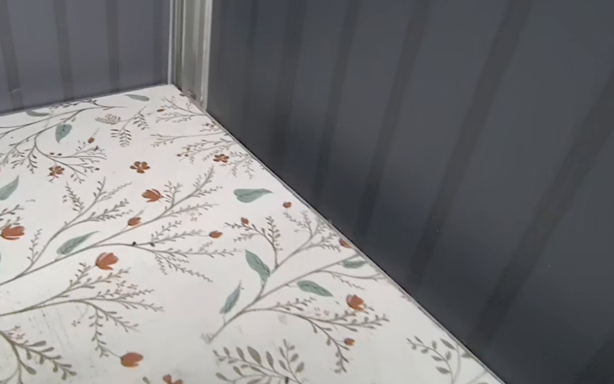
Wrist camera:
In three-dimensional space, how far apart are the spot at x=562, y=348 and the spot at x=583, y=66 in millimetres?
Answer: 148 millimetres
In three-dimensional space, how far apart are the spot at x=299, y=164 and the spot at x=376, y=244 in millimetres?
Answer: 103 millimetres
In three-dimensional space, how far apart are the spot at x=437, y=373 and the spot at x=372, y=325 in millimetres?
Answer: 41 millimetres
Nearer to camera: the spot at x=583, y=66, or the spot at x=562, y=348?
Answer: the spot at x=583, y=66
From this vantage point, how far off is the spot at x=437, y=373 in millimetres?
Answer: 281 millimetres
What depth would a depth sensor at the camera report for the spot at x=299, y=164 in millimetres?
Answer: 440 millimetres
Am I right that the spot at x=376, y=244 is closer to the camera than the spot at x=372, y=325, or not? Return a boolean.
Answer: false
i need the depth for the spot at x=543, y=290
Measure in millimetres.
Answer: 302 millimetres
